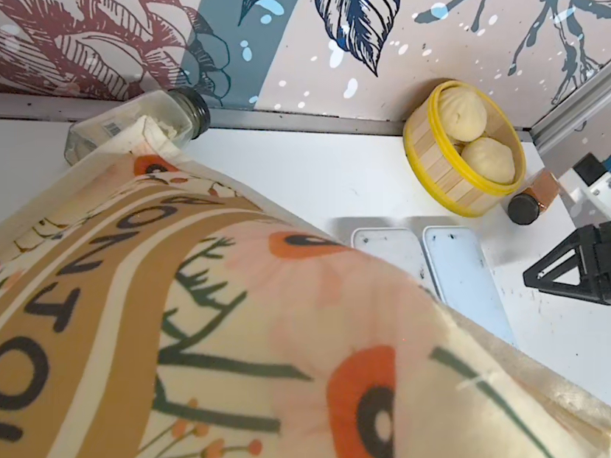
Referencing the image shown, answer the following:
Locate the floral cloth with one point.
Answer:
[88, 403]

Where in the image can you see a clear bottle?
(133, 129)

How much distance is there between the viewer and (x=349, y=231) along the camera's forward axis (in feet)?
1.734

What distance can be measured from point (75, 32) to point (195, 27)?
3.57 inches

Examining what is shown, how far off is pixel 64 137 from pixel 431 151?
1.222 feet

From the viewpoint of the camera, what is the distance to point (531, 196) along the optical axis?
65.8 centimetres

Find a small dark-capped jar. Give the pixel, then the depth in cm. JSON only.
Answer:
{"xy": [527, 201], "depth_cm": 65.5}

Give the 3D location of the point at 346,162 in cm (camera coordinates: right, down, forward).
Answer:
(5.1, -7.2, 57.3)

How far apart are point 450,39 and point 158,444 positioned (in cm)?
56.5

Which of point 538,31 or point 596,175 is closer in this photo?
point 596,175

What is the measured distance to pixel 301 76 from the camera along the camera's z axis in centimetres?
55.7

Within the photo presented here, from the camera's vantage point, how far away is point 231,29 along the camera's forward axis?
1.561 feet

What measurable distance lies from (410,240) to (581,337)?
0.319 metres

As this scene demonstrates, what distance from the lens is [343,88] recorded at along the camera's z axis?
0.598 meters

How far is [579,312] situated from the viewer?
2.148ft

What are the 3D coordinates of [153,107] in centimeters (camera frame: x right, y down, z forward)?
(-11.6, -9.2, 43.4)

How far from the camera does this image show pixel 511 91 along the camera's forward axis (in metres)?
0.731

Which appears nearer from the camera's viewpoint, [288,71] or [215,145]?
[215,145]

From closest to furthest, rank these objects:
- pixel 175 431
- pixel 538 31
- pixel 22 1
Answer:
pixel 175 431 < pixel 22 1 < pixel 538 31

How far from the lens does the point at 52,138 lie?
43.5cm
